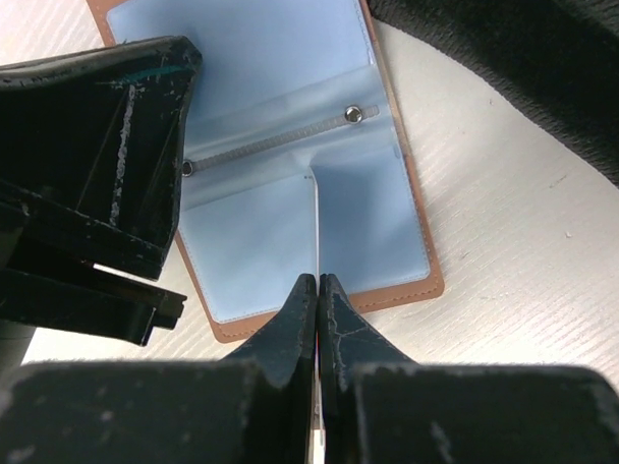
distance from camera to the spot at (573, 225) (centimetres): 16.2
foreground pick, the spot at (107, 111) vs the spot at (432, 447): spot at (432, 447)
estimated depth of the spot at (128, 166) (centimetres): 13.6
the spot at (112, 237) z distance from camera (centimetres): 11.8
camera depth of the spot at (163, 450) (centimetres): 3.0
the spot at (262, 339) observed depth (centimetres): 9.0
